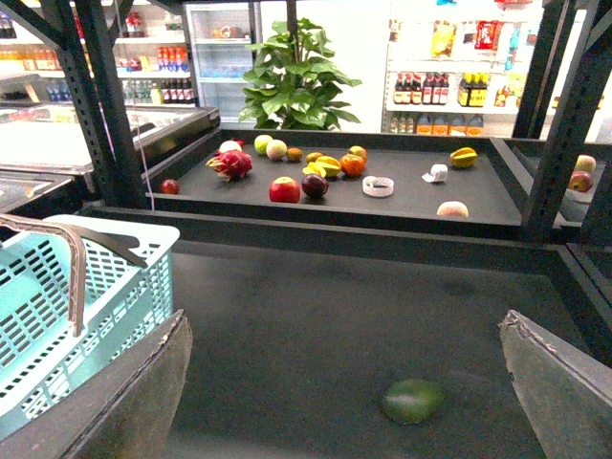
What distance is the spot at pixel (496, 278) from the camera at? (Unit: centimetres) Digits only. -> 80.1
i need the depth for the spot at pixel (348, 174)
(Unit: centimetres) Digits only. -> 130.0
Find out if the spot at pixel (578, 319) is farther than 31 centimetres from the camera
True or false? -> true
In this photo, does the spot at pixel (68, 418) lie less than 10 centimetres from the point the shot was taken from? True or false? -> true
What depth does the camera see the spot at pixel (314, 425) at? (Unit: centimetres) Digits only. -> 53.5
